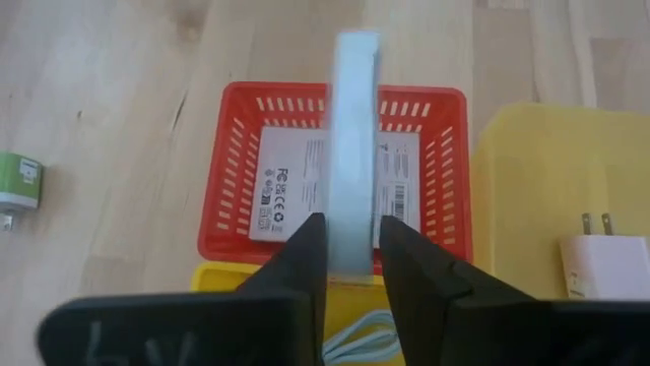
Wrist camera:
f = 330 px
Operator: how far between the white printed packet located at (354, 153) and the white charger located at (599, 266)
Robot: 19.4 centimetres.
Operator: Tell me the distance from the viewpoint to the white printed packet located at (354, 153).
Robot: 11.0 centimetres.
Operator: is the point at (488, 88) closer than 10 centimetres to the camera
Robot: No.
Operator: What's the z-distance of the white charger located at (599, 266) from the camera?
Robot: 20.2 centimetres.
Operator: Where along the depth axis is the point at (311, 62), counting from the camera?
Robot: 28.3 centimetres.
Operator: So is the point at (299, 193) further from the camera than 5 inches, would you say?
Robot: Yes.
